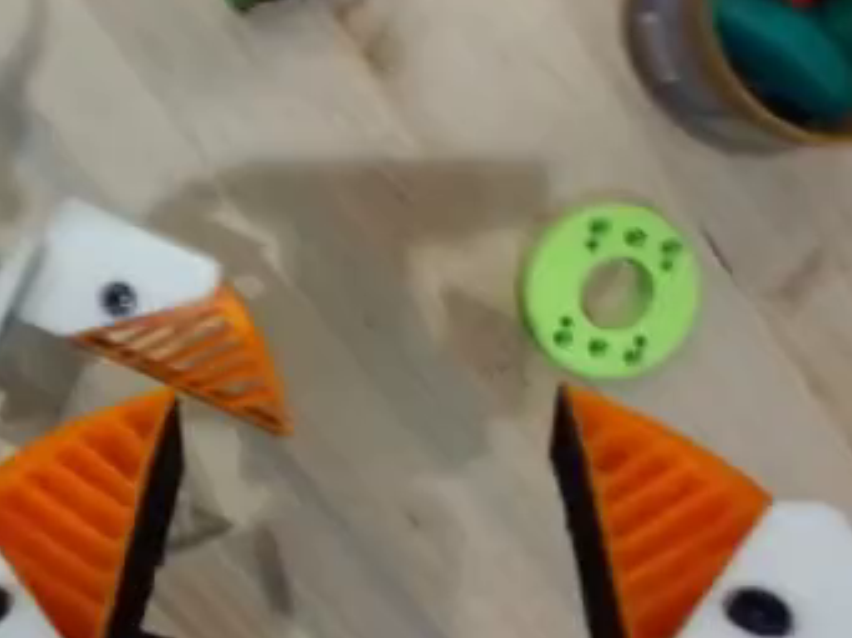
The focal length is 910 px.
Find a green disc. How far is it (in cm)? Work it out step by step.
Location: (601, 235)
Edge pixels: (521, 291), (698, 291)
Apparent size = 698 − 521 = 177 px
Physical size ≈ 8.9 cm
Depth = focal length × physical size ÷ apparent size = 910 × 8.9 ÷ 177 = 45.8 cm
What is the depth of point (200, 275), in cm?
27.8
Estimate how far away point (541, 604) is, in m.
0.50
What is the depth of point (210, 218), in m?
0.45
